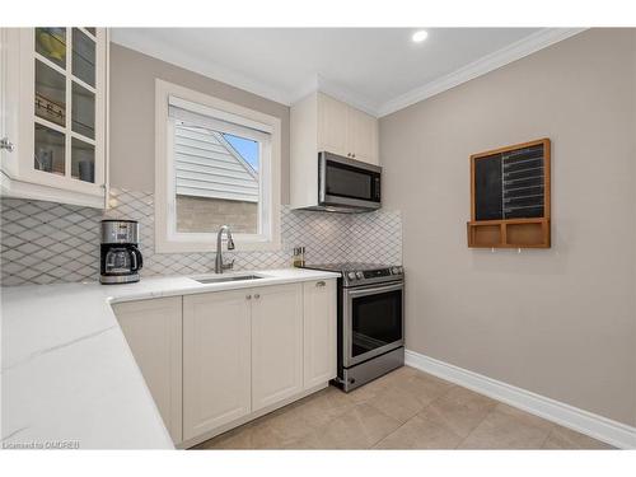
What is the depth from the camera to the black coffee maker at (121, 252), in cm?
167.4
